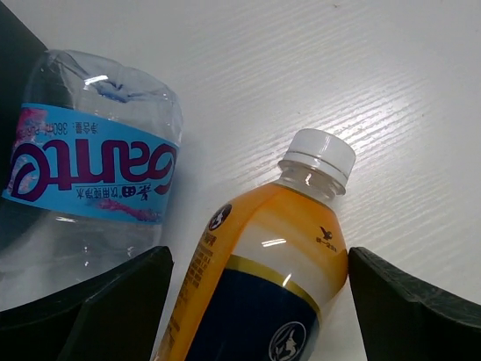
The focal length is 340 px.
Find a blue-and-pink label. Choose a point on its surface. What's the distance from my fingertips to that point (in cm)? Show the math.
Where the fingertips would meet: at (257, 253), depth ≈ 14.9 cm
Blue-and-pink label: at (82, 164), depth ≈ 12.4 cm
Ahead = object depth − fingertip depth = 12.4 − 14.9 = -2.5 cm
Right of the fingertips ≈ -6.3 cm
Down from the fingertips ≈ -3.5 cm
Distance = √(ahead² + right² + down²) = √((-2.5)² + (-6.3)² + (-3.5)²) = 7.6 cm
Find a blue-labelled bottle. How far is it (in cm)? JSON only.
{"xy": [96, 147], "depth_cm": 12.5}
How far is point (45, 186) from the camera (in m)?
0.123
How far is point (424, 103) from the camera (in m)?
0.188
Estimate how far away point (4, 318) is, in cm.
7.3
